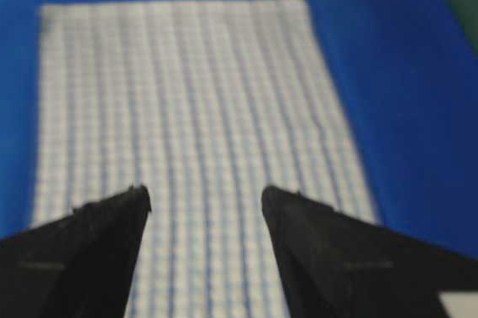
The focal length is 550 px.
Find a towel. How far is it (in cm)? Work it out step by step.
Location: (192, 132)
Edges: (36, 182), (362, 168)
Size in the image = √((362 − 36)² + (182 − 168)²) = 326 px
Physical size ≈ 26.9 cm
Depth = focal length × physical size / size in the image = 550 × 26.9 / 326 = 45.4 cm
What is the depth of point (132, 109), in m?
0.48
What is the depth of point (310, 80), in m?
0.52
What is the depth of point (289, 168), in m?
0.46
